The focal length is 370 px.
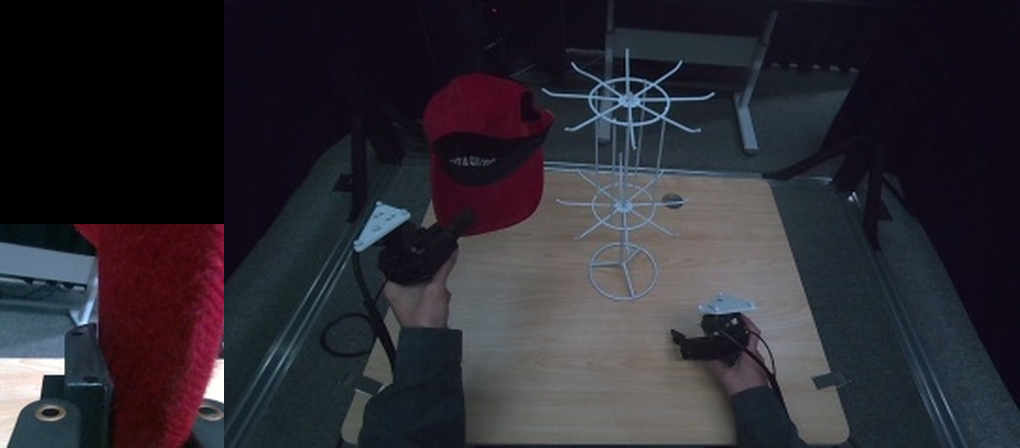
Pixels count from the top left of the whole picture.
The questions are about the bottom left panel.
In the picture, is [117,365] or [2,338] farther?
[2,338]

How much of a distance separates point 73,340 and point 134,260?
3.9cm

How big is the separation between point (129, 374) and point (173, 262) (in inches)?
1.00

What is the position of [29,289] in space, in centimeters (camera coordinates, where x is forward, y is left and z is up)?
(221.3, 50.4, 28.4)

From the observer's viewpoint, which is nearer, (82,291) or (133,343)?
(133,343)

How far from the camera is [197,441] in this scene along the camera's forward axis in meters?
0.070

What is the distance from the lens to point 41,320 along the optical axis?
193.1 centimetres

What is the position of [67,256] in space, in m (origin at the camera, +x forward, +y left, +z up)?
(1.777, 0.221, 0.381)

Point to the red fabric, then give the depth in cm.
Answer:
(172, 309), 6.6 cm

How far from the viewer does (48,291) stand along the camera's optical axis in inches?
89.99

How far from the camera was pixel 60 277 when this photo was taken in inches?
72.40

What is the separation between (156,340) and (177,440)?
0.021 m

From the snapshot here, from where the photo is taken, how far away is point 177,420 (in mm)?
72

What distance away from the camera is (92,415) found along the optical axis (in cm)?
8.1

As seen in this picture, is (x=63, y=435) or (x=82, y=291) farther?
(x=82, y=291)

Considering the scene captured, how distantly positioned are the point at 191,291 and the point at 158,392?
0.068ft

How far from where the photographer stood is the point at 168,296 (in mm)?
65

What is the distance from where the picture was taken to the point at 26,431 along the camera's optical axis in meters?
0.066
